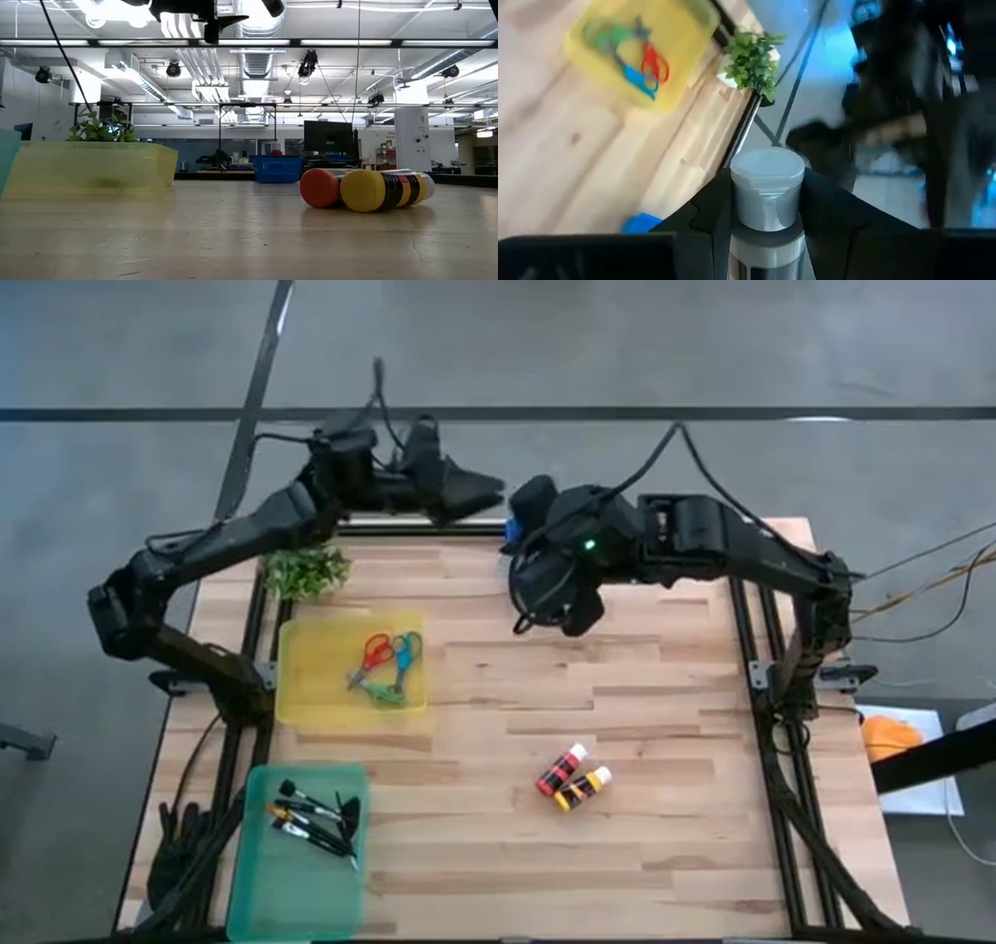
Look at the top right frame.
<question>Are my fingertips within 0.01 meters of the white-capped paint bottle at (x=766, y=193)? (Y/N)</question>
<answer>N</answer>
